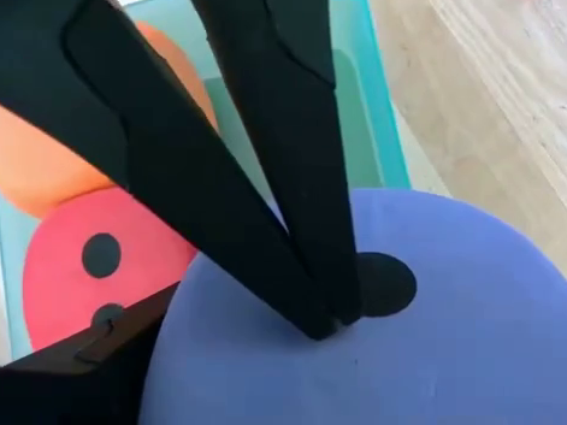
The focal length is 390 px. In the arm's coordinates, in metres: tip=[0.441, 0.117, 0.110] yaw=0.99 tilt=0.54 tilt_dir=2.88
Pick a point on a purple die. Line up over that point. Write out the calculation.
Purple die: at (418, 317)
Spot straight below the gripper: (360, 280)
Gap right in the picture ≈ 0.014 m
Gap up in the picture ≈ -0.006 m
Picture right, in the arm's axes = (cos(yaw), sin(yaw)) = (cos(0.99), sin(0.99)) = (0.549, 0.836)
Picture up, in the arm's axes = (-sin(yaw), cos(yaw)) = (-0.836, 0.549)
Move = gap right × picture right + gap up × picture up = 0.014 × (0.549, 0.836) + (-0.006) × (-0.836, 0.549) = (0.013, 0.008) m
New position = tip + move = (0.441, 0.117) + (0.013, 0.008) = (0.454, 0.125) m
Length of the move = √(0.013² + 0.008²) = 0.015 m
Lined up to begin with (within 0.02 m)? 0.015 < 0.02, so yes
